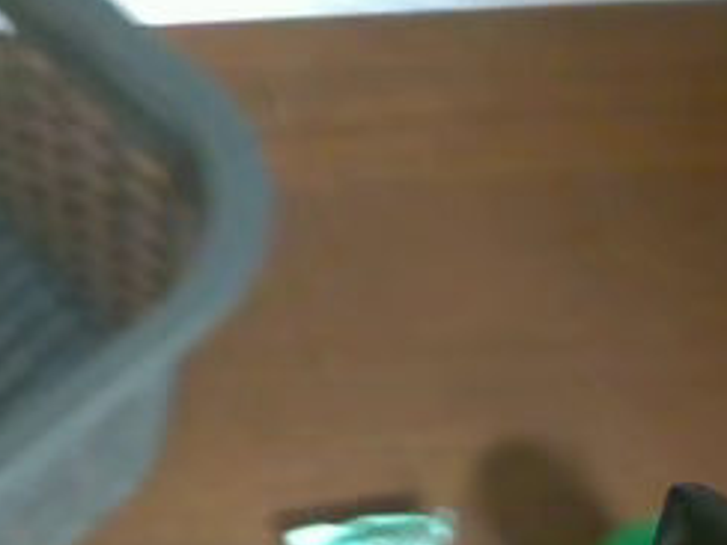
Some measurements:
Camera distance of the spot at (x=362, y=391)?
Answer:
Roughly 0.593 m
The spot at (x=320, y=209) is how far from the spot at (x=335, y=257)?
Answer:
Roughly 0.036 m
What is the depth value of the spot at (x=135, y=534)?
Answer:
Roughly 0.534 m
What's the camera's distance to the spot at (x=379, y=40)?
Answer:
Roughly 0.720 m
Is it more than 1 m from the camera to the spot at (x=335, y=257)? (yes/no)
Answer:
No
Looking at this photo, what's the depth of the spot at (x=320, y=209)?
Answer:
Roughly 0.646 m
